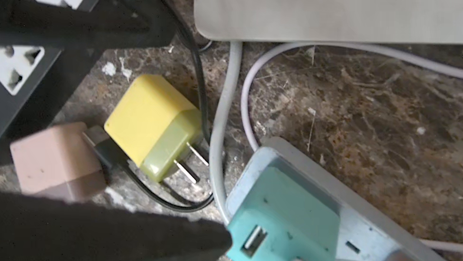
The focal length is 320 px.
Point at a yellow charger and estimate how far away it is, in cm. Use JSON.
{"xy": [154, 119], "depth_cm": 17.6}
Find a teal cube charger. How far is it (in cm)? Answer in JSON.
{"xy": [284, 226], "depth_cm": 11.5}
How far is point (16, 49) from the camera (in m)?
0.181
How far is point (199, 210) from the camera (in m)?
0.202
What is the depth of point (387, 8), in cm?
16.1
